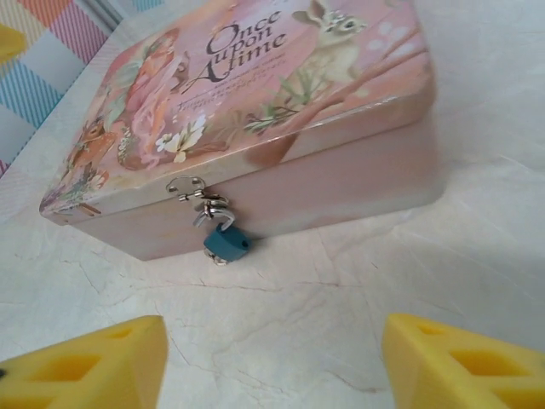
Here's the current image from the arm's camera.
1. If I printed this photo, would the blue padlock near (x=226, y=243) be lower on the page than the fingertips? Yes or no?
No.
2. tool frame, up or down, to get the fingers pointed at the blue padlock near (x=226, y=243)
The gripper should go down.
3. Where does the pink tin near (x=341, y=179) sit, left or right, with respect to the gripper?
Pretty sure it's right.
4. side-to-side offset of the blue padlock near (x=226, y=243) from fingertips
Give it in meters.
Just about 0.027 meters left.
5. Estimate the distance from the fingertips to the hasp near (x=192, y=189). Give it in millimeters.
99 millimeters away.
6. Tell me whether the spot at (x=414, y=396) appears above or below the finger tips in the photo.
The spot at (x=414, y=396) appears below the finger tips in the photo.
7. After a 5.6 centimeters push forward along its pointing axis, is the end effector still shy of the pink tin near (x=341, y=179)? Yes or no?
yes
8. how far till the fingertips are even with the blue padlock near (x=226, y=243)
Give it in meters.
It's 0.106 meters.
